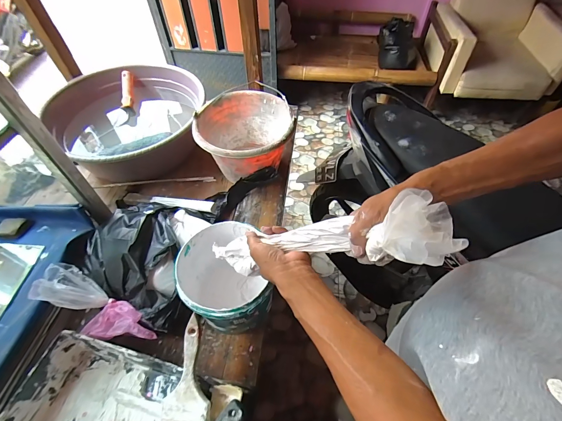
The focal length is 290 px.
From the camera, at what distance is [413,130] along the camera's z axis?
31.20 inches

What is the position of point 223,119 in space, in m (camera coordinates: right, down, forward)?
(-0.156, -0.250, 0.800)

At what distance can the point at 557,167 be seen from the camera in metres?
0.314

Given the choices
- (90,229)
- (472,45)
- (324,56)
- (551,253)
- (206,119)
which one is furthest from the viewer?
(324,56)

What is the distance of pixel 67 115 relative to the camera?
2.928 feet

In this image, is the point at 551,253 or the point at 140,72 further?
the point at 140,72

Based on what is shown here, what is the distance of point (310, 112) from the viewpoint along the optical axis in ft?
7.426

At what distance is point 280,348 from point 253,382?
83.5cm

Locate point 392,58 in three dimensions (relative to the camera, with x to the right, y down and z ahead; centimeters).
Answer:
(73.8, -101.1, 193.7)

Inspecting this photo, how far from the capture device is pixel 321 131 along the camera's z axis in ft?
7.009

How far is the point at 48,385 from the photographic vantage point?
503 mm

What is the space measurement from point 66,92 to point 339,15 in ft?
6.830

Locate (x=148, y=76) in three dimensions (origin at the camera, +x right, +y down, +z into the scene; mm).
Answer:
(-423, -426, 929)

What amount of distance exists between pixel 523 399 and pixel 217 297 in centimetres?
48.5

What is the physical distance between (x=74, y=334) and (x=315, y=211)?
968mm

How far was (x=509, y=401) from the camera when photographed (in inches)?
7.89

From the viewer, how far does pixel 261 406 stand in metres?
1.136

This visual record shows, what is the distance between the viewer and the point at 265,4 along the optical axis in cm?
159.6

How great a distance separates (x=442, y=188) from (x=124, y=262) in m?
0.549

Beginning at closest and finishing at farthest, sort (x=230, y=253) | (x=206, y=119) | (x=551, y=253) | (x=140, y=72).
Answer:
(x=551, y=253) → (x=230, y=253) → (x=206, y=119) → (x=140, y=72)

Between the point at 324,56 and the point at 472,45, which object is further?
the point at 324,56

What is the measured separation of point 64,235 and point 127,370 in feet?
1.056

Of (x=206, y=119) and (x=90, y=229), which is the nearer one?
(x=90, y=229)
